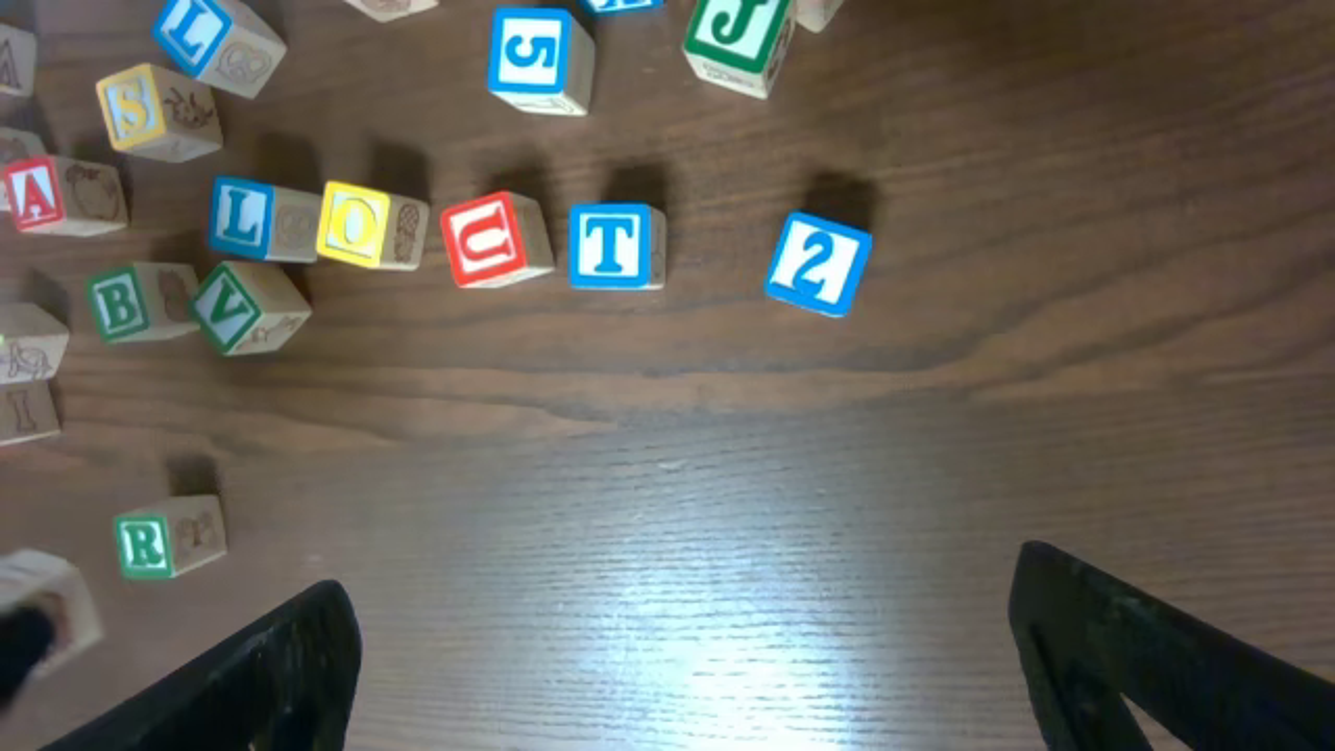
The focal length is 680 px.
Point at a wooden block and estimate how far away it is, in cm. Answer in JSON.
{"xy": [170, 533], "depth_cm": 30.8}
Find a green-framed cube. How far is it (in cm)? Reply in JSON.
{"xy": [754, 38], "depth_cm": 22.8}
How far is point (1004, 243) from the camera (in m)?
0.246
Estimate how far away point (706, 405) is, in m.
0.276
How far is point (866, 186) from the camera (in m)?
0.254
